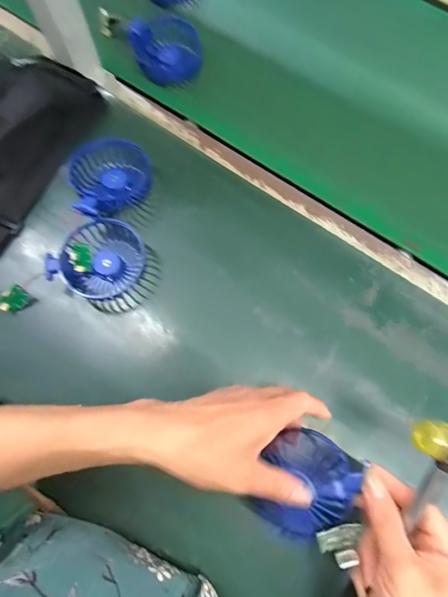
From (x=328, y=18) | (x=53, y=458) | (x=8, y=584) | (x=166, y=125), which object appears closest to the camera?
(x=8, y=584)

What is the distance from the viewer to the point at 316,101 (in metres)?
0.742

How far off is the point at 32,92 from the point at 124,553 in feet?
1.549

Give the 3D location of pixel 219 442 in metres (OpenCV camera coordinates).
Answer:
(-0.002, 0.101, 0.253)

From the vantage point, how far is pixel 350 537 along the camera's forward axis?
0.265 meters

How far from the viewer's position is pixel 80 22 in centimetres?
44.3

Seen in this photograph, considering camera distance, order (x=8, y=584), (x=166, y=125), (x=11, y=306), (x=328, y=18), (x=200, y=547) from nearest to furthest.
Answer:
(x=8, y=584)
(x=200, y=547)
(x=11, y=306)
(x=166, y=125)
(x=328, y=18)

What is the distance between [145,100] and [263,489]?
18.80 inches

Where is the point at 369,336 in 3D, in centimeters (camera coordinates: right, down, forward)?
(16.0, 4.2, 39.1)

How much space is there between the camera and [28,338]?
40.4 centimetres

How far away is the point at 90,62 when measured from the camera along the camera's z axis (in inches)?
18.96

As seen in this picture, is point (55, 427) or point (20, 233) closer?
point (55, 427)

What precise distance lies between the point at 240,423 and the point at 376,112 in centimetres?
75.7

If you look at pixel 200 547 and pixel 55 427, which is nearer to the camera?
pixel 55 427

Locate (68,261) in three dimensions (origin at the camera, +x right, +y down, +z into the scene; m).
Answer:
(-0.167, -0.039, 0.406)

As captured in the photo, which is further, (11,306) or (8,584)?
(11,306)

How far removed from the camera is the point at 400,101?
74.3cm

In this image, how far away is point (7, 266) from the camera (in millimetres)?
433

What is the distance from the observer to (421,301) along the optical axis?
0.392m

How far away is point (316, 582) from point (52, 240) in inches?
18.37

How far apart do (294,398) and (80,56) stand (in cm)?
47.5

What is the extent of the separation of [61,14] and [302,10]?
454mm

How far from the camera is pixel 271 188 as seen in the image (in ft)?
1.475
